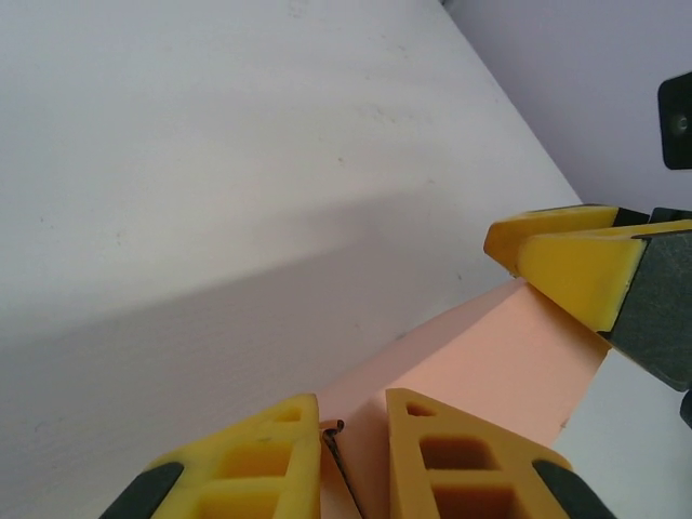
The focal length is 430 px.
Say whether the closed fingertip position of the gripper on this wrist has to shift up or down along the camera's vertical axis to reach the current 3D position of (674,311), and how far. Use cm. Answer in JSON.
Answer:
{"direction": "up", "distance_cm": 2.0}

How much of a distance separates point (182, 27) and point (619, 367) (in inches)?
17.93

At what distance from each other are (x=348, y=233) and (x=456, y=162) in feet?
0.618

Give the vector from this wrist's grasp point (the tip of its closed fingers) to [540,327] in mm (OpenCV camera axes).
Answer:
(58, -14, 34)

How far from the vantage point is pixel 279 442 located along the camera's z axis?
70 millimetres

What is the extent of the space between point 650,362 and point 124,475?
6.61 inches

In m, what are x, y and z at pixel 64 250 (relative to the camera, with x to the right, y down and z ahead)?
(-0.108, -0.004, 0.164)

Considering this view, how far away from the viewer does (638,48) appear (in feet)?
1.835

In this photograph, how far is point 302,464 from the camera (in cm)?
6.3

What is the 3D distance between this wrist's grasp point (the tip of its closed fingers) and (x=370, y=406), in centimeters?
1.0

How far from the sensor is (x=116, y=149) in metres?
0.198

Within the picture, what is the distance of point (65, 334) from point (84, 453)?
42 millimetres

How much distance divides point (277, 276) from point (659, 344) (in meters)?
0.158

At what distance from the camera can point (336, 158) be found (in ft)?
0.969

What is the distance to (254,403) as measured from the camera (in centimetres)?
17.9

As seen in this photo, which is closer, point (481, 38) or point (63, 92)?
point (63, 92)

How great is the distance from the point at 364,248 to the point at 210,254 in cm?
10.2

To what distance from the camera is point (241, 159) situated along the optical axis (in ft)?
0.794

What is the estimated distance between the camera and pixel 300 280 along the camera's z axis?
0.736 ft

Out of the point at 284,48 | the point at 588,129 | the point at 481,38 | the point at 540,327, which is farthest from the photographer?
the point at 481,38

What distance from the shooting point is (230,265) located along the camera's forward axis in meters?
0.204

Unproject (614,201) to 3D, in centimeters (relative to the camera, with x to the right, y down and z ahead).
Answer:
(39.7, -8.4, 61.2)

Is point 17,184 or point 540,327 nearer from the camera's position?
point 540,327

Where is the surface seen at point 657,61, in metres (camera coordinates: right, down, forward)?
(0.413, -0.259, 0.549)

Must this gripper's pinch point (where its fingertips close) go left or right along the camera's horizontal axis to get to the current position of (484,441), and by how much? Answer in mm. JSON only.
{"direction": "right", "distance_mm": 21}

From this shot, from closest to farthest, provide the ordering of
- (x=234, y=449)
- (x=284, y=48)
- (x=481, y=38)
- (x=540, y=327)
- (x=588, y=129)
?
1. (x=234, y=449)
2. (x=540, y=327)
3. (x=284, y=48)
4. (x=588, y=129)
5. (x=481, y=38)

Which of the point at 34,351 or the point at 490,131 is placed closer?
the point at 34,351
